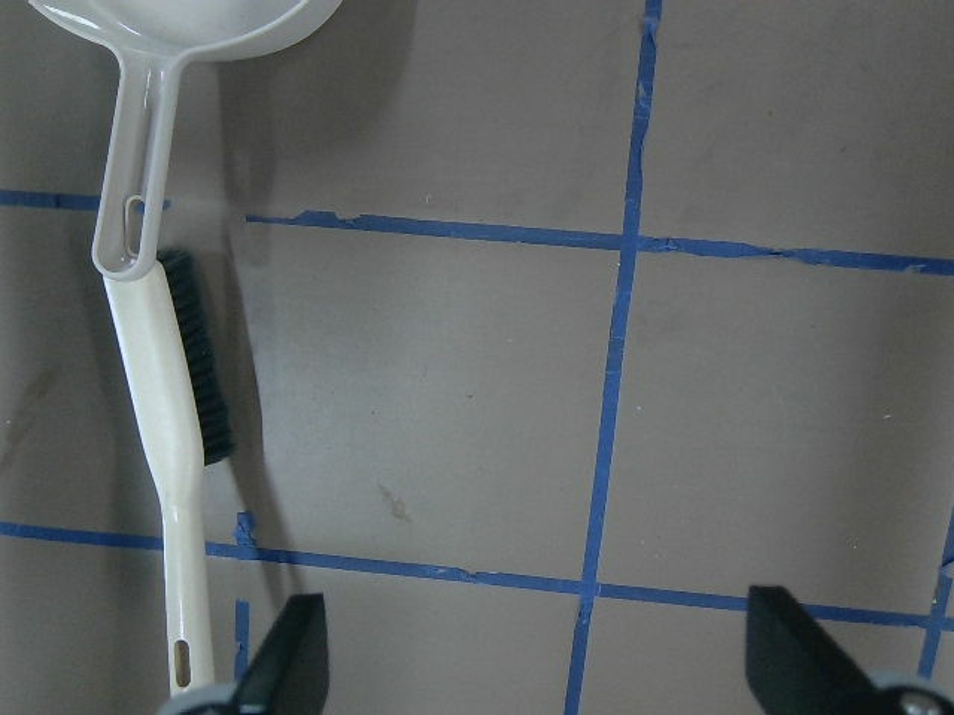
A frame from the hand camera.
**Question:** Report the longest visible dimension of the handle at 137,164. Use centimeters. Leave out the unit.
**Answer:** 12.6

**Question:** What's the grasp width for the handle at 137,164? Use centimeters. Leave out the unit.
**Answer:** 3.2

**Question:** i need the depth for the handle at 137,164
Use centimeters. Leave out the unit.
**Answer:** 38.2

